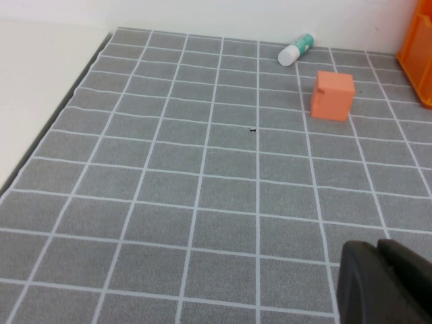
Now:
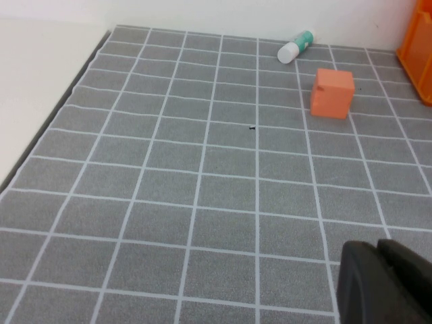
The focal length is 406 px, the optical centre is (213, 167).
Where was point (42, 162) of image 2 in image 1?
[44, 163]
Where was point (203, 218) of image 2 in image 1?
[204, 219]
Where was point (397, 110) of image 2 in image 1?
[397, 113]
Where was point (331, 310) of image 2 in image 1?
[331, 311]
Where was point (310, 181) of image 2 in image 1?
[311, 183]
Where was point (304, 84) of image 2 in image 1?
[304, 86]
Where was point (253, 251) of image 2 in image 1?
[253, 252]
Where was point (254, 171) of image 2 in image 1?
[255, 173]
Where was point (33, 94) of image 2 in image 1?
[35, 95]
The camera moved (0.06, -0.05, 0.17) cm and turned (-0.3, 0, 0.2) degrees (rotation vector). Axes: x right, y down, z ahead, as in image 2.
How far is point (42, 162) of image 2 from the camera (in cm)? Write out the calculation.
Match in image 1: (44, 163)
Lens distortion: small
Corrected for the turn = (44, 163) rotated by (0.3, 0, -0.2) degrees = (44, 161)
Shift in x = 44 - 42 = 2 px, too small to triangulate
Depth ≈ 34.8 cm
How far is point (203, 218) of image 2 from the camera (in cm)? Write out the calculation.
Match in image 1: (204, 219)
Lens distortion: small
Corrected for the turn = (204, 219) rotated by (0.3, 0, -0.2) degrees = (204, 217)
Shift in x = 204 - 203 = 1 px, too small to triangulate
Depth ≈ 31.0 cm
